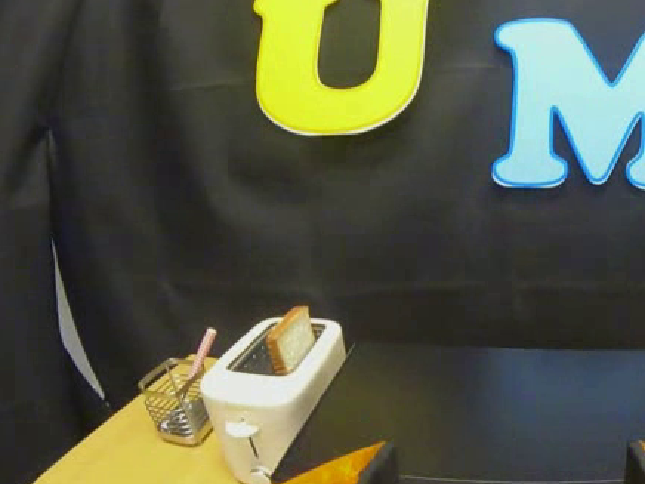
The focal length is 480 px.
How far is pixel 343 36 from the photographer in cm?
67.5

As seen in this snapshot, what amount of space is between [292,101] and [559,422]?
0.62m

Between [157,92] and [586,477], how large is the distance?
873 mm

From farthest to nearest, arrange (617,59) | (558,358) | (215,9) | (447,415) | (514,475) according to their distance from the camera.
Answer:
(215,9) → (617,59) → (558,358) → (447,415) → (514,475)

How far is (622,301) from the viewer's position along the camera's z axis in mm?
602

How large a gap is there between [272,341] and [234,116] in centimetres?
43.6

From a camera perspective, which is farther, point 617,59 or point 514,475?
point 617,59

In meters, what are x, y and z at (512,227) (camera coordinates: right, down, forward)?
(0.268, -0.025, 0.638)

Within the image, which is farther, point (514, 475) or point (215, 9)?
point (215, 9)

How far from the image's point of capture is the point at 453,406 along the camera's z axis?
1.129 ft

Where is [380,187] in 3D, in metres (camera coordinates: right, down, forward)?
(0.083, -0.090, 0.689)

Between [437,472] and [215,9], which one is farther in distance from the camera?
[215,9]

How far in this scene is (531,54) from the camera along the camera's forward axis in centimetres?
59.0

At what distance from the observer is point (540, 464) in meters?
0.26

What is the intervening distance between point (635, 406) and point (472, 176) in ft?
1.44

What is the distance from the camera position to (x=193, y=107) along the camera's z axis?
77.0 centimetres

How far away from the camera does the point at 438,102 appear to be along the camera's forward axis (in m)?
0.64

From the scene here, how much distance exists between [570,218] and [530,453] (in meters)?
0.46

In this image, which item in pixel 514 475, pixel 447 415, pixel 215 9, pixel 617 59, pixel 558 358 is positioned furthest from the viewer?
pixel 215 9

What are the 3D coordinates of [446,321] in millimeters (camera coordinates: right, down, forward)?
(183, 139, 693)

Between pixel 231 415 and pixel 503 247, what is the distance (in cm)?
45.5

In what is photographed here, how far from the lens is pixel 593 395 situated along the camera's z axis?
0.32m

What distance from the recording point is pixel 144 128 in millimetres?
809
